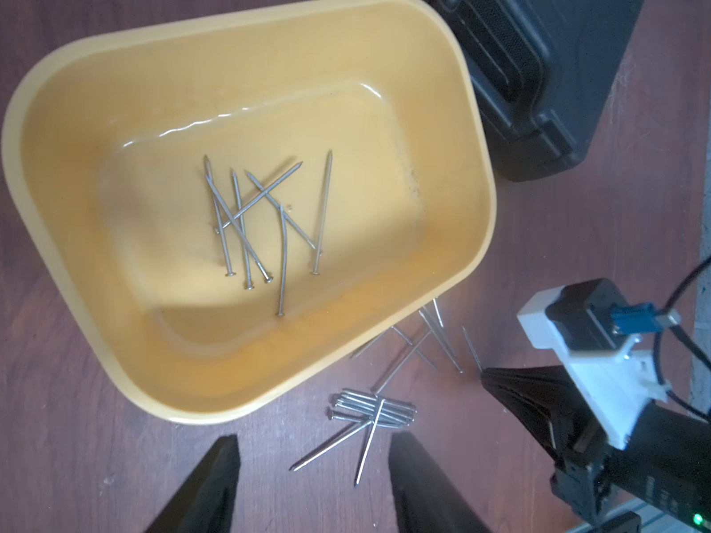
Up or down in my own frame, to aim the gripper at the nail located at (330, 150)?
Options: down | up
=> up
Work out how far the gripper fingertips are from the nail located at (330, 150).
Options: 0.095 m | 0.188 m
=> 0.188 m
